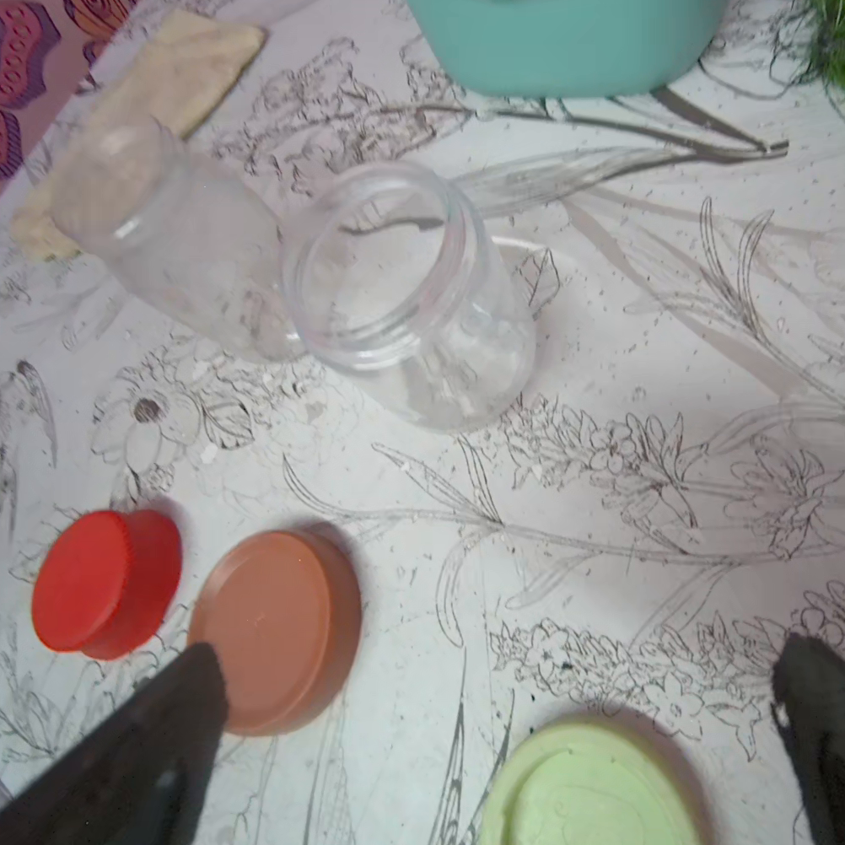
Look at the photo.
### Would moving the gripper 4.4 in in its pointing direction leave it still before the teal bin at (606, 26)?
Yes

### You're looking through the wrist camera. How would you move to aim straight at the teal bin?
2 in right; 4 in up

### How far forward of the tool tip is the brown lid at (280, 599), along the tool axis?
Approx. 5 in

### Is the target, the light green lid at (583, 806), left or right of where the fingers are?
Right

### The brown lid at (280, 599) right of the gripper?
No

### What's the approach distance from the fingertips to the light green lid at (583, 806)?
Approx. 2 in

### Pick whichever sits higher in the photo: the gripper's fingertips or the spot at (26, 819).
The gripper's fingertips

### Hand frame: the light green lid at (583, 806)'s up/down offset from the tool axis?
6 in down

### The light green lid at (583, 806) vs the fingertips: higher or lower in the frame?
Lower

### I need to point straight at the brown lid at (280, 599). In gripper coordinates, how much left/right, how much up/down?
4 in left; 5 in down

